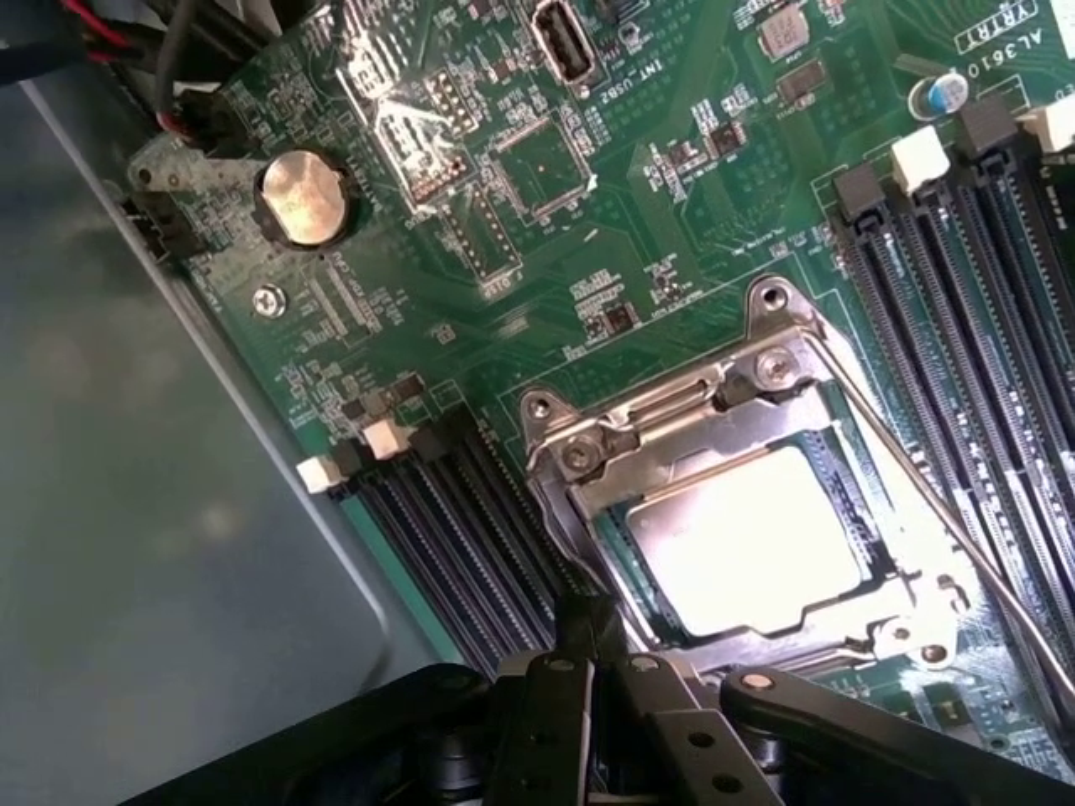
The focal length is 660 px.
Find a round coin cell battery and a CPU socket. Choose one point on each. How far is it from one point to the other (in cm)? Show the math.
Round coin cell battery: pixel (311, 192), depth ~ 14.3 cm
CPU socket: pixel (746, 502), depth ~ 14.5 cm
Difference across the image ~ 11.7 cm
Depth difference = 14.5 - 14.3 = 0.2 cm
Distance = sqrt(difference across the image**2 + depth difference**2) = sqrt(11.7**2 + 0.2**2) = 11.7 cm
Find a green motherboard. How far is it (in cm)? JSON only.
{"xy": [504, 219], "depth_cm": 14.2}
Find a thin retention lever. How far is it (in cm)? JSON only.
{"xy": [968, 538], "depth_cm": 14.3}
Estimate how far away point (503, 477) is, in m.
0.161
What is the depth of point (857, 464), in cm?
14.1
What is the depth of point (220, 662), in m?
0.130
